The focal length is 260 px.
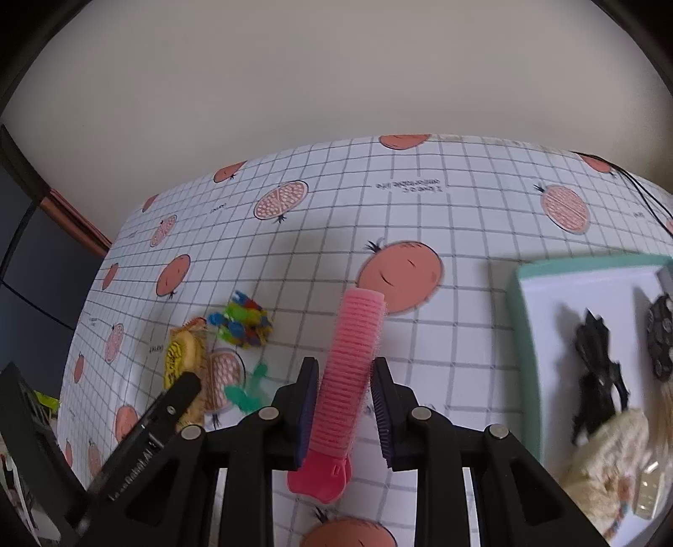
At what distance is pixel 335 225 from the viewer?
9.64 inches

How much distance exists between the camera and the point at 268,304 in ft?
0.742

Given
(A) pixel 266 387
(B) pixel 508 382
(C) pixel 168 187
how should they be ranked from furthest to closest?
(C) pixel 168 187
(A) pixel 266 387
(B) pixel 508 382

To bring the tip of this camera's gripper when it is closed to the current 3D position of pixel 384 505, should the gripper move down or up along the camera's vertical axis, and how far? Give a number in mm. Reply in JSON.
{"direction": "down", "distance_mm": 100}

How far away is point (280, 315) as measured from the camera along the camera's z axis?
0.710ft

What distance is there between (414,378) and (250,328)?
0.125m

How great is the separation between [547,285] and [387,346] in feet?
0.441

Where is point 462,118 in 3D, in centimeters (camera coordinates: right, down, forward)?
(16.4, -24.0, 25.8)

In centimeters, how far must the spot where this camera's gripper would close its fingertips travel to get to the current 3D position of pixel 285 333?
9.1

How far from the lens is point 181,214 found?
37.1 cm

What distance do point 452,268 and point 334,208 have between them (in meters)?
0.134

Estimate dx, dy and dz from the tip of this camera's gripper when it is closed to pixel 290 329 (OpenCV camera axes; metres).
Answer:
(-0.042, -0.010, 0.079)

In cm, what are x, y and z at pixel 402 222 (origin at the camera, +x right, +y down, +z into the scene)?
(5.6, -6.7, 22.4)

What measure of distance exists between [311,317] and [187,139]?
44.9 cm

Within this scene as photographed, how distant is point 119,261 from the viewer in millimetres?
405

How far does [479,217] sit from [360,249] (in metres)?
0.114

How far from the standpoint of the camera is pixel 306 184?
0.292 m

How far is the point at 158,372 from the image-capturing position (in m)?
0.231

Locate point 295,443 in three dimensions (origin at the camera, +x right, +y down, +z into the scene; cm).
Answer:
(-1.4, 4.4, 6.8)

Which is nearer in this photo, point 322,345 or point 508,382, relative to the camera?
point 508,382

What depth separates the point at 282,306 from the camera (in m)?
0.220

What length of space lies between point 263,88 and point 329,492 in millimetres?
452

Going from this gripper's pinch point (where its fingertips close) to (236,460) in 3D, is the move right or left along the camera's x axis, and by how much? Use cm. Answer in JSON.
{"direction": "left", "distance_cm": 2.8}

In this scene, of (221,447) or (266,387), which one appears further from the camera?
(266,387)

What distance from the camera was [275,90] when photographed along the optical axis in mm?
279

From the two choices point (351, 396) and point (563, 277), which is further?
point (563, 277)

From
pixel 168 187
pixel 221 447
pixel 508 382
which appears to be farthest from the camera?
pixel 168 187
